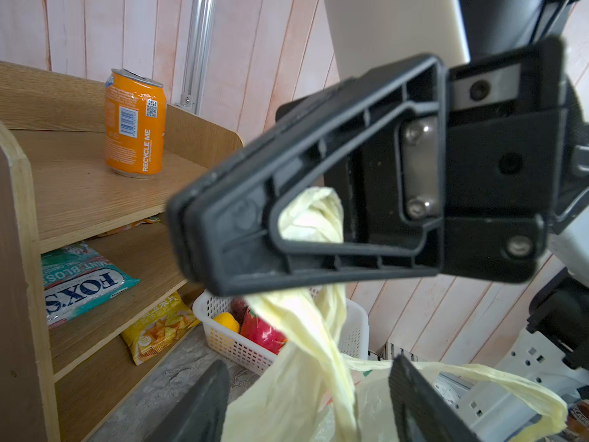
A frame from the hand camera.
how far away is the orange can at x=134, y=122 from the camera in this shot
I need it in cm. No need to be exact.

That's 32cm.

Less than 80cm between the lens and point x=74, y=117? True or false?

true

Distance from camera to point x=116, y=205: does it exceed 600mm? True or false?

false

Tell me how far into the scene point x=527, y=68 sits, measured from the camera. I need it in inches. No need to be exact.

Close to 3in.

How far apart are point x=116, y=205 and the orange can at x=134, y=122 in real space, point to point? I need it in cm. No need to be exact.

10cm

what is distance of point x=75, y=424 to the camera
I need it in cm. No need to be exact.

35cm or so.

